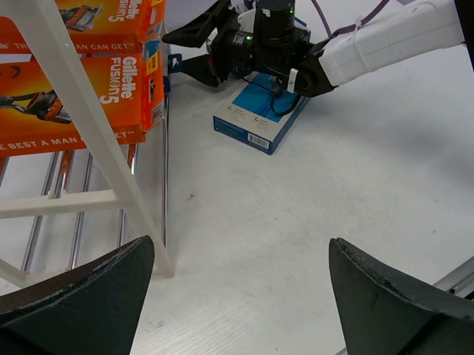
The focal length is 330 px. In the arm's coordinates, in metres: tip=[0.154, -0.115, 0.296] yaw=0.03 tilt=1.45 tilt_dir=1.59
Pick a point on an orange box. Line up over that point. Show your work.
Orange box: at (101, 25)
Where the gripper would land: (239, 348)
Error right in the image ≈ -0.161 m
Error up in the image ≈ 0.289 m
Image right, in the arm's axes = (cos(yaw), sin(yaw)) = (cos(0.03), sin(0.03)) = (1.000, 0.030)
Image up, in the arm's axes = (-sin(yaw), cos(yaw)) = (-0.030, 1.000)
Move = error right · image right + error up · image up = -0.161 · (1.000, 0.030) + 0.289 · (-0.030, 1.000) = (-0.170, 0.284) m
Goal = tip + move = (0.154, -0.115) + (-0.170, 0.284) = (-0.016, 0.169) m
Length of the move = √((-0.170)² + 0.284²) = 0.331 m
Lined up already (within 0.02 m)? 0.331 ≥ 0.02, so no
